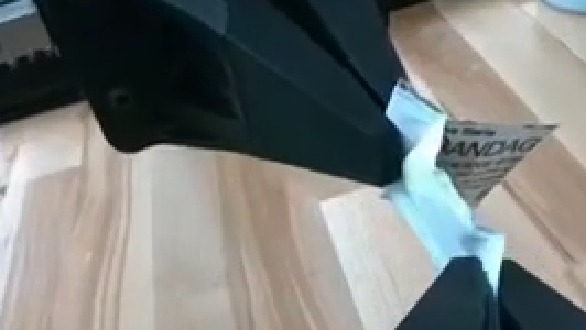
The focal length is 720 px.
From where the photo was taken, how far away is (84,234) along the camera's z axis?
0.41 meters

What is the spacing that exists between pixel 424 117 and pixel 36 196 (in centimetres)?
39.3

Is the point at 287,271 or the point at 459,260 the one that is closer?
the point at 459,260

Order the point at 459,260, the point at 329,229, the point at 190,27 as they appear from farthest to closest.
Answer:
the point at 329,229
the point at 190,27
the point at 459,260

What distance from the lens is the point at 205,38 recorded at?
0.13 metres

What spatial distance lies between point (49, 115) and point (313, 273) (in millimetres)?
294

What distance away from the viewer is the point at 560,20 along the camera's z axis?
47.8 cm

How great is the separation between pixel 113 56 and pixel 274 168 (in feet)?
0.88

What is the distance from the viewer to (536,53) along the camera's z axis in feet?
1.48

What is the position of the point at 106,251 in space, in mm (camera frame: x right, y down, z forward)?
(-95, 46, 396)

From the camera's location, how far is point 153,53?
0.16 meters

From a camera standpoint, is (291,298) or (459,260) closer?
(459,260)

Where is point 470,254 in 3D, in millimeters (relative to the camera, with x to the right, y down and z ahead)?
(26, 13, 104)

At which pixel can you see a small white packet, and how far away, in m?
(459, 174), 0.109 m

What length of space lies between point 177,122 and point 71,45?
1.04 inches

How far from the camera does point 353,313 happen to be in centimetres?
31.1

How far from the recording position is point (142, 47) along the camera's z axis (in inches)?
6.07

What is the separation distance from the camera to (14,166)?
1.643ft
